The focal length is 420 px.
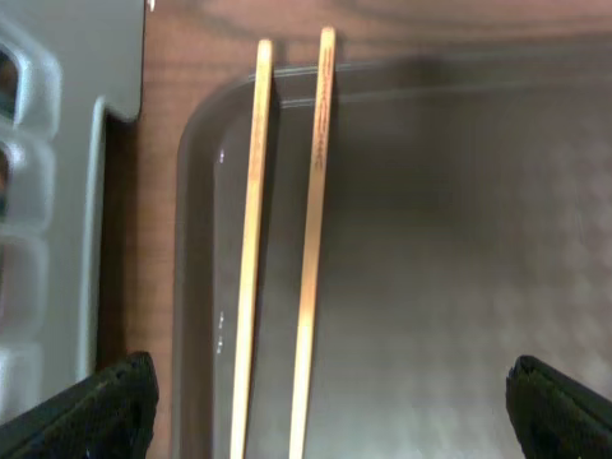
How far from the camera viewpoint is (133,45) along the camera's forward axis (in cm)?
23.8

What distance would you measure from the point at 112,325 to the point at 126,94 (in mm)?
122

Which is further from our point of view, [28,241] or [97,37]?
[97,37]

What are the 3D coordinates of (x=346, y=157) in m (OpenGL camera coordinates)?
(0.021, 0.038, -0.216)

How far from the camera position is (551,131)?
202 mm

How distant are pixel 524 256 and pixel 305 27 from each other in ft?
0.560

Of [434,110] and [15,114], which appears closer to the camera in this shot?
[15,114]

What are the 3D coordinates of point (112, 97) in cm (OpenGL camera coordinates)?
(-9.8, 6.7, -21.7)

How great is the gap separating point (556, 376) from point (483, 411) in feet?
0.405

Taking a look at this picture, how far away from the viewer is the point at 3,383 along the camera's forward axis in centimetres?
15.1

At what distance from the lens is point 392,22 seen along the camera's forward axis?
22.6 cm

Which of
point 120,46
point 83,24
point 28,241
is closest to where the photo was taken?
point 28,241

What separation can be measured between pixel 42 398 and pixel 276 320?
0.098m

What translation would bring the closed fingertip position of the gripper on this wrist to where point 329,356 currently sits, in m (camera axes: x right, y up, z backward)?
(0.006, -0.027, -0.103)

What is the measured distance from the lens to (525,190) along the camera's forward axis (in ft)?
0.652

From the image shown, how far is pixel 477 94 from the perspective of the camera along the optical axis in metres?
0.212

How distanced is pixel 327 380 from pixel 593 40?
22.2 centimetres

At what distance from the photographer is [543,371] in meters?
0.079

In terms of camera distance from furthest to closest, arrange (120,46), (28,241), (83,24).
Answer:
(120,46) → (83,24) → (28,241)

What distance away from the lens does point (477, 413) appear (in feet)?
0.602

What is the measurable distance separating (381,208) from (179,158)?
4.36 inches

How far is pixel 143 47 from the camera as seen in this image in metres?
0.248

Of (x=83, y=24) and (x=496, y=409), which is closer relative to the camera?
(x=496, y=409)

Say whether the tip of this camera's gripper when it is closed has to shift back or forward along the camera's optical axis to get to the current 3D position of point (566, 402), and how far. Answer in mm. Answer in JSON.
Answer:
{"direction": "back", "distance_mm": 25}

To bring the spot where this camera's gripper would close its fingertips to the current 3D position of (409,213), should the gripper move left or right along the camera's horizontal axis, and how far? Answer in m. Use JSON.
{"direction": "right", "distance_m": 0.047}

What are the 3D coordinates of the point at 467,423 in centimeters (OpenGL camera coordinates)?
(7.4, -8.9, -18.3)

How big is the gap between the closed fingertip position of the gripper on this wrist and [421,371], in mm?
112
